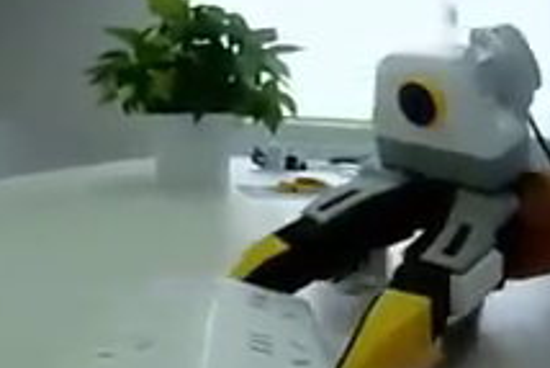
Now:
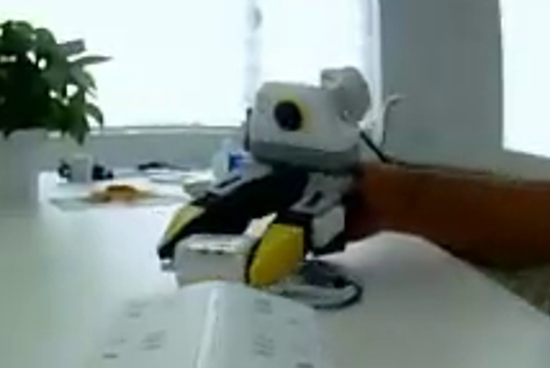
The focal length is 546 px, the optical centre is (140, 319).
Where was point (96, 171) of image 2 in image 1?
[289, 160]
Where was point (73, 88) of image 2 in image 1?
[266, 76]
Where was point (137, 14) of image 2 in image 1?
[333, 4]
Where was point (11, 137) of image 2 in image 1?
[202, 120]
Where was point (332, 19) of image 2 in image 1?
[527, 22]
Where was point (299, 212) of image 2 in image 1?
moved
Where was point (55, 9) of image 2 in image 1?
out of view
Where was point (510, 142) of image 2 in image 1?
out of view
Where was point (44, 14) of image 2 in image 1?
out of view
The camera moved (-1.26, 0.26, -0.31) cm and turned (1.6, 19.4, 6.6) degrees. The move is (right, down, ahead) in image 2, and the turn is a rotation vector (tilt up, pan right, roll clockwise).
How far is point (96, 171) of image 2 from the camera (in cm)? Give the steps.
In image 1: (289, 160)
Lens distortion: too large to triangulate
Estimated depth: about 142.0 cm
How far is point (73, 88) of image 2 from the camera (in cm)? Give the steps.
In image 1: (266, 76)
Lens distortion: too large to triangulate
Estimated depth: about 91.0 cm
